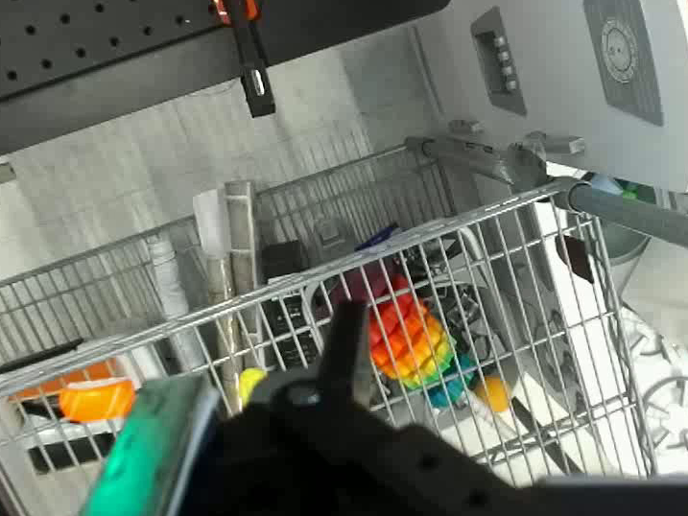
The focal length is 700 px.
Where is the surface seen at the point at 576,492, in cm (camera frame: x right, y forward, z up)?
(3.1, 9.3, -3.2)

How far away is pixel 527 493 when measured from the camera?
0.087m

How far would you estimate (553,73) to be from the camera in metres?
0.737

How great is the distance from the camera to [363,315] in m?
0.152

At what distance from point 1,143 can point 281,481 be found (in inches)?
20.97

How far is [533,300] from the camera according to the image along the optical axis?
1101 mm

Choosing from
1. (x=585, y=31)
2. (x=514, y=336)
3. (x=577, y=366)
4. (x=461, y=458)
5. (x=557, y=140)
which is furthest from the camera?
(x=514, y=336)

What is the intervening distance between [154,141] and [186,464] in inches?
49.87

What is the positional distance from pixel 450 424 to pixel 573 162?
603 millimetres

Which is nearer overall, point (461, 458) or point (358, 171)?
point (461, 458)

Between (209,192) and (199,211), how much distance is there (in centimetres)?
3.6

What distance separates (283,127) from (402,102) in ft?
0.751

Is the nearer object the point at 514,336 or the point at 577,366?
the point at 577,366

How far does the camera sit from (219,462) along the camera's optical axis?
4.34 inches

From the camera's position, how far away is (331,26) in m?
0.569

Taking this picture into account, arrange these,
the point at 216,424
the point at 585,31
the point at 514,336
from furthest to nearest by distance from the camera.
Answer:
the point at 514,336
the point at 585,31
the point at 216,424

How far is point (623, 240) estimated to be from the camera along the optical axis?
93.8 cm

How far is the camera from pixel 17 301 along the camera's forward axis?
1.307 meters

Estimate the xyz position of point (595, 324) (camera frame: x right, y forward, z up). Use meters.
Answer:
(0.373, 1.008, -0.099)

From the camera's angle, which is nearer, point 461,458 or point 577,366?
point 461,458

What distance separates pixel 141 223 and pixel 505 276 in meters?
0.662

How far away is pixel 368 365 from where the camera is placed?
138 millimetres

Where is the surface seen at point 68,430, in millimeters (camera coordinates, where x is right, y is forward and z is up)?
(-373, 1032, -237)
